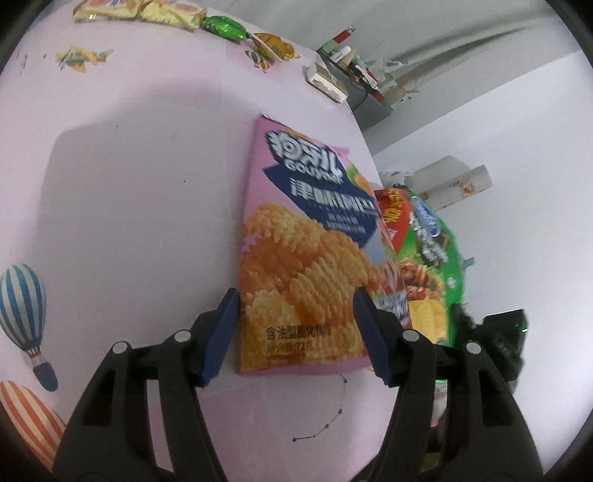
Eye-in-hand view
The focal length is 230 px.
Input: What is the distance between the camera and point (422,162)?
Output: 1.497 m
Input: Give a pixel on the pink crinkle-chip bag, and its distance along the optical axis in metres.
Output: (307,259), 0.139 m
Input: How much distance separates the camera from point (346,57)?
Output: 0.800 m
